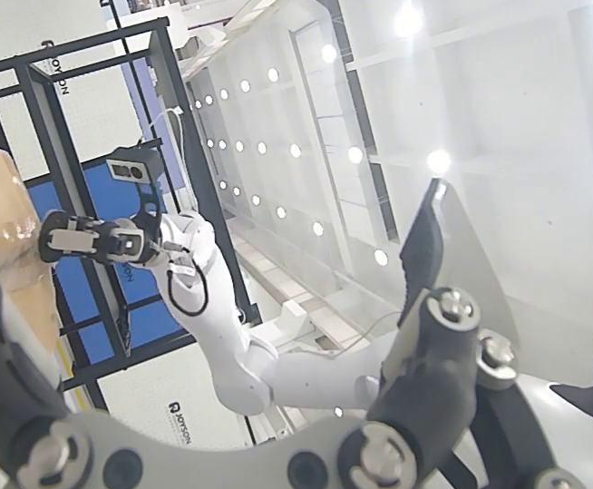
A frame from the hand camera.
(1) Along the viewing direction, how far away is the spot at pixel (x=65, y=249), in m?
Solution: 0.49 meters
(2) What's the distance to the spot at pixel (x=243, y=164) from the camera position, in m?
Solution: 7.20 meters
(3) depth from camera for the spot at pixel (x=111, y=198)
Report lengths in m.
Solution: 2.77 meters
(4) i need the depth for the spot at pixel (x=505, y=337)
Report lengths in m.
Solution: 0.10 meters
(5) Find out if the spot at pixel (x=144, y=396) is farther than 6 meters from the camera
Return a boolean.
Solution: False
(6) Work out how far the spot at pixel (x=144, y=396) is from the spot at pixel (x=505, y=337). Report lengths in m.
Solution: 3.56 meters
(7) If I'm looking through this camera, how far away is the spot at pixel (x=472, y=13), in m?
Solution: 4.34 meters
